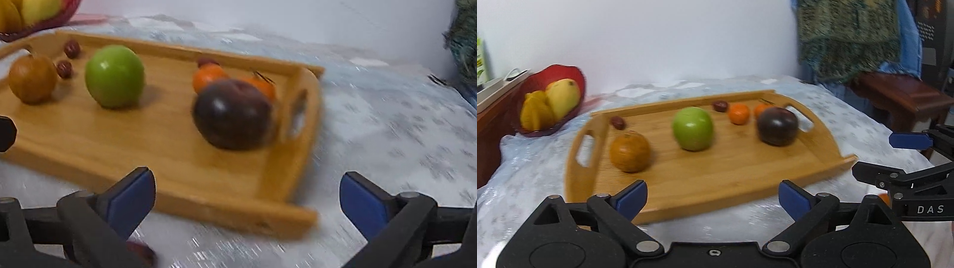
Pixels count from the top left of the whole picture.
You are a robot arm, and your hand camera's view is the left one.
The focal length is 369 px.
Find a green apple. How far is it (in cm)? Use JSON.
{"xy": [115, 77], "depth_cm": 31.5}
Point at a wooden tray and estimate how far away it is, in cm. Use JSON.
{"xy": [174, 166], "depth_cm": 27.1}
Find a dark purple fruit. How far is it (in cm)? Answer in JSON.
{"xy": [233, 119], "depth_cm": 27.9}
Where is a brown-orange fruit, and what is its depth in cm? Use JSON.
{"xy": [32, 78], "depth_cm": 30.7}
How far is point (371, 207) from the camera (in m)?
0.11
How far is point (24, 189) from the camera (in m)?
0.23
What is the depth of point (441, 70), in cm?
69.4
